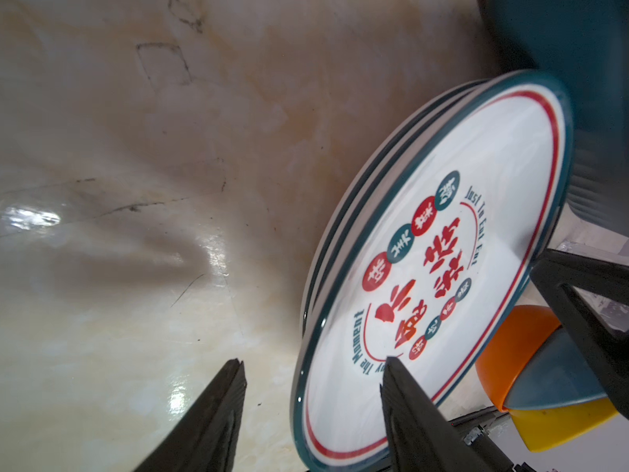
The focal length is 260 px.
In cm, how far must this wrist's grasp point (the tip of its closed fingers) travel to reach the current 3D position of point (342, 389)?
4.4

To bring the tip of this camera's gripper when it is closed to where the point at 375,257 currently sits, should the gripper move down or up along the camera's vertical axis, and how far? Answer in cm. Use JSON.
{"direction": "up", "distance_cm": 4.0}

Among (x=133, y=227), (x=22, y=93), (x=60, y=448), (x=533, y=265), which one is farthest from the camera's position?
(x=533, y=265)

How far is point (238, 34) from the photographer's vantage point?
0.083 m

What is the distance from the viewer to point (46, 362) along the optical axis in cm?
9.6

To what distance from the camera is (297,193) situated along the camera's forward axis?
120 mm

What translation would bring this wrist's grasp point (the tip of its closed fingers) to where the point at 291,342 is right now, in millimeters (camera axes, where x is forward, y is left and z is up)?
(64, 11, -12)

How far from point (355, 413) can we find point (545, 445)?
0.201 meters

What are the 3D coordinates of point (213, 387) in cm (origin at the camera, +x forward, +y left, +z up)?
(7.8, 3.0, -4.1)

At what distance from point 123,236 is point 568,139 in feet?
0.689

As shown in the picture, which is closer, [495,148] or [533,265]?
[495,148]

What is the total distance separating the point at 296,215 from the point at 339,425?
102 millimetres

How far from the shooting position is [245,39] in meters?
0.085

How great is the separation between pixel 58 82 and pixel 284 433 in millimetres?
221

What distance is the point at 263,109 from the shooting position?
9.6cm

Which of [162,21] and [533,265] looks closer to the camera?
[162,21]

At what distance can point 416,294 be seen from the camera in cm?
14.8

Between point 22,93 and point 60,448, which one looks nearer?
point 22,93

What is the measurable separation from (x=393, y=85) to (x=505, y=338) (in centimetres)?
25.5

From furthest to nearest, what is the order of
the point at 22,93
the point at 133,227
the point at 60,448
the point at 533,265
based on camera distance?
the point at 533,265 > the point at 60,448 > the point at 133,227 > the point at 22,93

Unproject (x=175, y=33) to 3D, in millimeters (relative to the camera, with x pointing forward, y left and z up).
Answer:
(76, 42, 56)

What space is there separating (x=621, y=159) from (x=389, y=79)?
0.145 m

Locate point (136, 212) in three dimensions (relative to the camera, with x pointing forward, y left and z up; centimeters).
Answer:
(9.0, 6.2, 0.8)

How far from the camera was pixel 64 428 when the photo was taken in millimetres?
110

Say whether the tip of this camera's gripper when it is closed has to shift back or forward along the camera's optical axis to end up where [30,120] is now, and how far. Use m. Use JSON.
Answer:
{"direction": "back", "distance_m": 0.028}

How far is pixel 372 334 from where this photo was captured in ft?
0.430

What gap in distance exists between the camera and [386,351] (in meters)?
0.151
